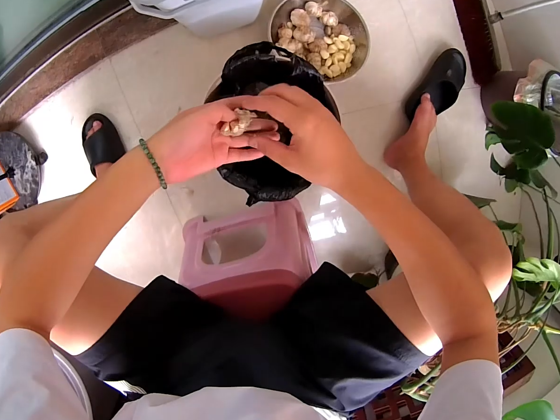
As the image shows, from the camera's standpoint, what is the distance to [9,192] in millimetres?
603

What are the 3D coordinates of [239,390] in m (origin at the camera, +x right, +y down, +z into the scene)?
(-0.042, 0.224, 0.308)

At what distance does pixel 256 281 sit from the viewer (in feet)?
1.720

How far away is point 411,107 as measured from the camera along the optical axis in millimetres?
686

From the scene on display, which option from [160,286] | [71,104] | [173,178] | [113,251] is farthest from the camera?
[113,251]

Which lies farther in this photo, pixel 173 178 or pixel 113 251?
pixel 113 251

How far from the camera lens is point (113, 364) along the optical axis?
0.316 metres

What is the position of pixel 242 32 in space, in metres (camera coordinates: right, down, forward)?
(-0.071, -0.441, 0.616)

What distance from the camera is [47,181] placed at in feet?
2.271

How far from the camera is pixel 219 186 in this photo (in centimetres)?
75.9

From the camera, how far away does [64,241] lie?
0.786ft

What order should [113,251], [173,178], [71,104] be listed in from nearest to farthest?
[173,178], [71,104], [113,251]

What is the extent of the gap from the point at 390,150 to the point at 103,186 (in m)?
0.697

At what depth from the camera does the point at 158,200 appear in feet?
2.441

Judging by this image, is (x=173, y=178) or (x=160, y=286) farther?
(x=160, y=286)

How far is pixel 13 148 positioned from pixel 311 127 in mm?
900

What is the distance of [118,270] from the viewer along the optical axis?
0.857 metres

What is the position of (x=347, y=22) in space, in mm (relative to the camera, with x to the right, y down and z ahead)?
(191, -469, 605)

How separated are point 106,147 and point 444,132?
3.152 feet

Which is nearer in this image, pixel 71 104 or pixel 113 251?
pixel 71 104

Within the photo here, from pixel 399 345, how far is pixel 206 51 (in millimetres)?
727

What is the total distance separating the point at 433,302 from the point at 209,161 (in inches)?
12.14

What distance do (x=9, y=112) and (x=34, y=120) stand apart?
0.112m
